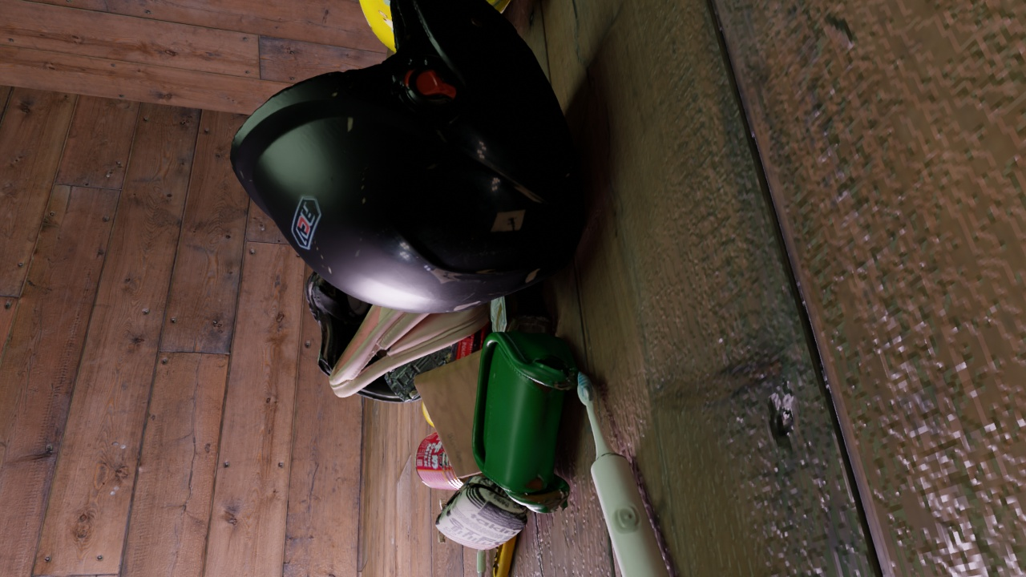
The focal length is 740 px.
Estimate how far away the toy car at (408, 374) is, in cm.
96.0
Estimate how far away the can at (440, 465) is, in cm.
83.0
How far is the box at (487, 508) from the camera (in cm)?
67.9
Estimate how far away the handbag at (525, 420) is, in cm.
60.6
